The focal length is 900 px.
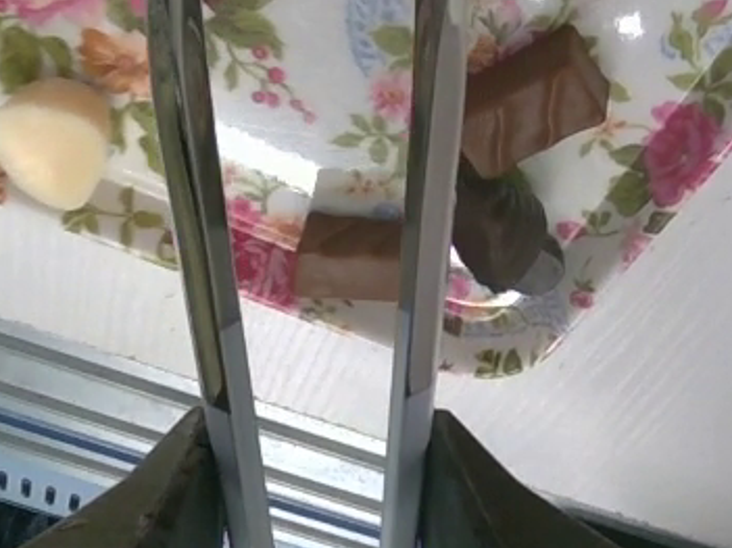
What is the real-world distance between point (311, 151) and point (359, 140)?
13 mm

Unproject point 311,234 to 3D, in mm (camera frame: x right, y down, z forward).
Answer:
(-15, -11, 245)

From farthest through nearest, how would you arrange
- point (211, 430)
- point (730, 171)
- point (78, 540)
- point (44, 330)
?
point (44, 330)
point (730, 171)
point (211, 430)
point (78, 540)

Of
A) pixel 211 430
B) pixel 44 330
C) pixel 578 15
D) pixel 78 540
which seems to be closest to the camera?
pixel 78 540

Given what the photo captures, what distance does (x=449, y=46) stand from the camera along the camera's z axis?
118 millimetres

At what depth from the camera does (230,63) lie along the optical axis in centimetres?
22.4

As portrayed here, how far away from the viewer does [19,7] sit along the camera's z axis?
219mm

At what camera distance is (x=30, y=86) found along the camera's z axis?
225 millimetres

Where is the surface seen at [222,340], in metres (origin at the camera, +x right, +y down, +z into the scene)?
(-0.020, 0.009, 0.125)

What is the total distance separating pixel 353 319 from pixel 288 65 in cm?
7.7

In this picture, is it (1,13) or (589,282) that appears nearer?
(1,13)

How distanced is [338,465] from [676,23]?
206 mm

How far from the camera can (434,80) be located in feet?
0.395

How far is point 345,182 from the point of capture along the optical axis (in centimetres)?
24.4

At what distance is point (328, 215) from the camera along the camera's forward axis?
0.252 metres

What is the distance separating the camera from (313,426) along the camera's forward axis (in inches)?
12.86

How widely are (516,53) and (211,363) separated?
0.399 ft

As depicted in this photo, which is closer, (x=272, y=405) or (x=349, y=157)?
(x=349, y=157)

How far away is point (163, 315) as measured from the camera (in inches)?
11.61

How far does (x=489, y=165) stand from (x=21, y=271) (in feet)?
0.527

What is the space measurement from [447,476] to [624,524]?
265 mm

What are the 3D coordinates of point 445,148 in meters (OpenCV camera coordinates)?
(0.011, -0.017, 0.126)

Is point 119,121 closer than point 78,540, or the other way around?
point 78,540
